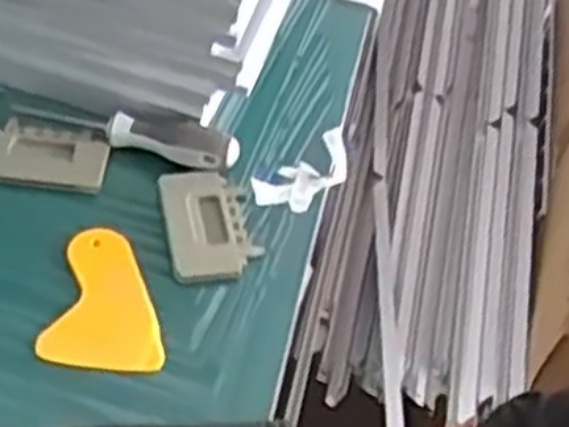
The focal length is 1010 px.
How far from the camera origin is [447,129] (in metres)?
0.97

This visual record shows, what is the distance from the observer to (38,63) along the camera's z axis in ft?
2.25

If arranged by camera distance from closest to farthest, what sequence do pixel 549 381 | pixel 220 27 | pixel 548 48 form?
pixel 220 27
pixel 549 381
pixel 548 48

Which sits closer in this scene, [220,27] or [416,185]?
[220,27]

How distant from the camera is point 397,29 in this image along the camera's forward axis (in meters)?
1.09

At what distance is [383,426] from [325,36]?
13.23 inches

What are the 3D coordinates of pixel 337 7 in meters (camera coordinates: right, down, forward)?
(0.043, -0.166, 0.825)

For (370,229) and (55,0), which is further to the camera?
(370,229)

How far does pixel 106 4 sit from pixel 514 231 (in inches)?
17.67

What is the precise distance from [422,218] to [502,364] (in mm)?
156

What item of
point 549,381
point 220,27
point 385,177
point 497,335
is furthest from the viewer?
point 385,177

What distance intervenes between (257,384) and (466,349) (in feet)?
0.66

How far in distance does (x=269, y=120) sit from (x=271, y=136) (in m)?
0.02

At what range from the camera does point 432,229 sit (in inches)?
35.12

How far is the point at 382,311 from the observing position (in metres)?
0.81

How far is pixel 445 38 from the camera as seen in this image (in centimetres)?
105.5

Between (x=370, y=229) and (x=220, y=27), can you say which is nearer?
(x=220, y=27)

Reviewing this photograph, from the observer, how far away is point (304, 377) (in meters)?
0.81

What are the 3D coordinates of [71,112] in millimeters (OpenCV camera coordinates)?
(-150, -71, 709)

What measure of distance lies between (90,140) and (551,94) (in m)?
0.54

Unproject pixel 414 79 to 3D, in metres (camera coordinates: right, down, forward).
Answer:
(0.127, -0.131, 1.008)

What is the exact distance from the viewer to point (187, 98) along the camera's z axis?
0.67m

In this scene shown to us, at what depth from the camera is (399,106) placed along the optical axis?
990 millimetres
